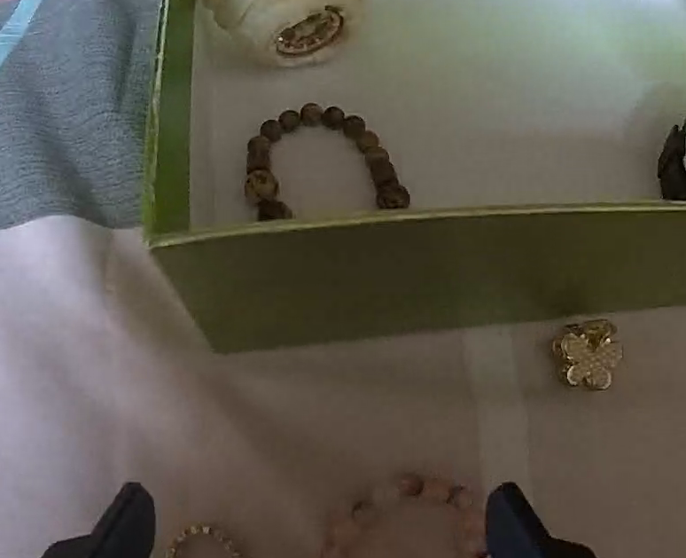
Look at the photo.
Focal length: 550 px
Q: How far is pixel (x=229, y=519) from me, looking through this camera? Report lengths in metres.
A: about 0.140 metres
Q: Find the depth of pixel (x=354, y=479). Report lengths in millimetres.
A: about 146 millimetres
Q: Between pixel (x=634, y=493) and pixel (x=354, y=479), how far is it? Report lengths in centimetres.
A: about 9.1 centimetres
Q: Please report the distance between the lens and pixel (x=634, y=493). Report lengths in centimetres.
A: about 14.6 centimetres
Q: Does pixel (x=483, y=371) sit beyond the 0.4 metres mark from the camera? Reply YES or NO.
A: NO
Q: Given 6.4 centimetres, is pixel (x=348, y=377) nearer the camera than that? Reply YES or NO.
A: NO
